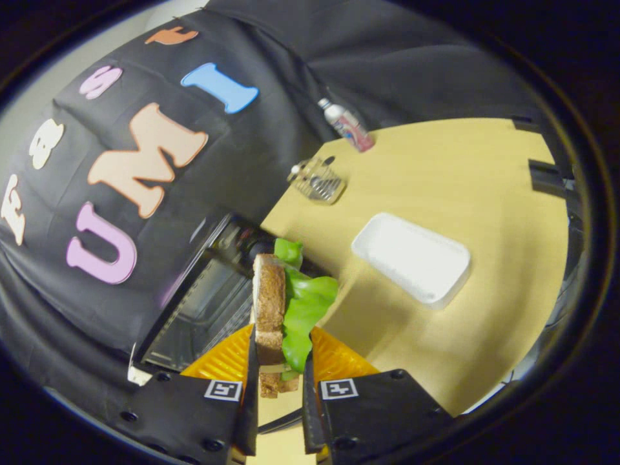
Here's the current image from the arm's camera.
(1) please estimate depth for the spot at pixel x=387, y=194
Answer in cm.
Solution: 38.6 cm
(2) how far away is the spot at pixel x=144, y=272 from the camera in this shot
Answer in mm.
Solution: 566 mm
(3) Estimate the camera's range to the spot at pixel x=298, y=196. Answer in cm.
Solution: 66.1 cm
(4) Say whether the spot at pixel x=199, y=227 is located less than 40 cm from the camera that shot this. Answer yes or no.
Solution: No
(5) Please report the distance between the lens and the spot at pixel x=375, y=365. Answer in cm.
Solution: 20.0 cm
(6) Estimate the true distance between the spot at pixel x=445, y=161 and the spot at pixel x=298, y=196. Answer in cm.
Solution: 45.3 cm
